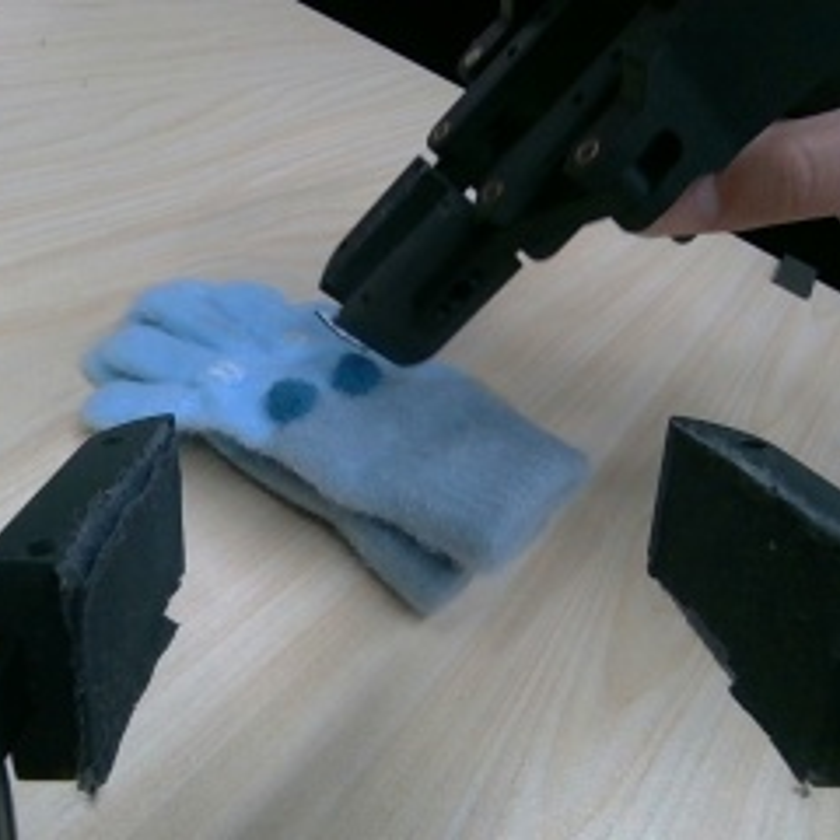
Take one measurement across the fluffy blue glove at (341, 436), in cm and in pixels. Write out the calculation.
Physical span ≈ 13.6 cm
Opposite edges: (128, 317), (529, 541)
Span in the image = √((529 - 128)² + (541 - 317)²) = 459 px
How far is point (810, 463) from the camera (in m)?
0.291
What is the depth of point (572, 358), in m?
0.299
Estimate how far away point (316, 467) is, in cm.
19.2
